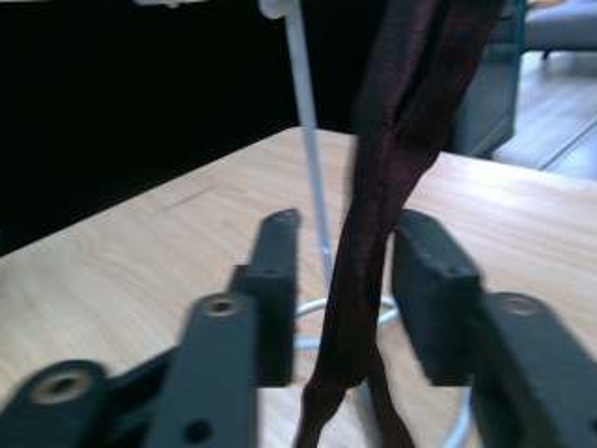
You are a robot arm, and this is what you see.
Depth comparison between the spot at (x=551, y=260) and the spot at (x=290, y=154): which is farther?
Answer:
the spot at (x=290, y=154)
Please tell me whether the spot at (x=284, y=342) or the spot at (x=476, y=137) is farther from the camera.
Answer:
the spot at (x=476, y=137)
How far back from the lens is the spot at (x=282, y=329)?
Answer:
7.9 cm
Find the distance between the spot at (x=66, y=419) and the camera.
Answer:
5.2 cm
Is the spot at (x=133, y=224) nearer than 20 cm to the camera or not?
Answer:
no
